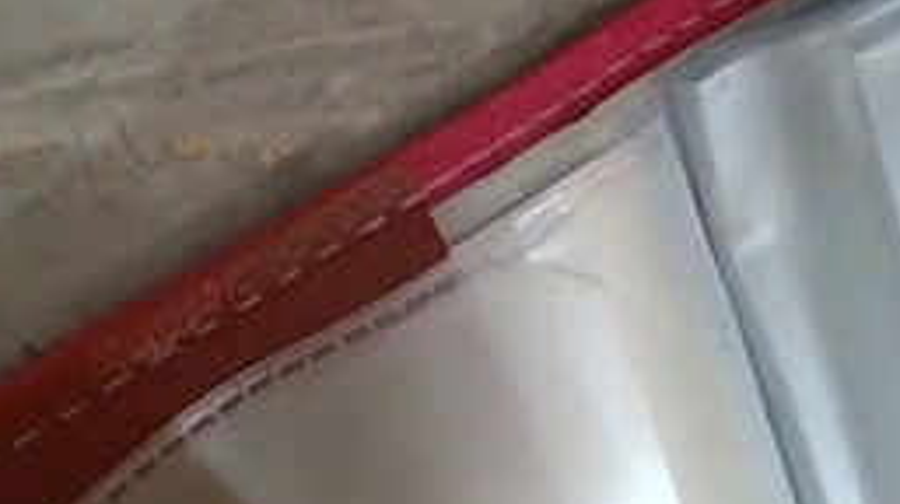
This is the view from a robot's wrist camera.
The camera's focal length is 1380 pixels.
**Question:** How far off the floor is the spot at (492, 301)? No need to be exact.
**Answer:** It's 0mm up.

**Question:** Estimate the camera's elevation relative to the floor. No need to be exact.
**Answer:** It's 76mm up.

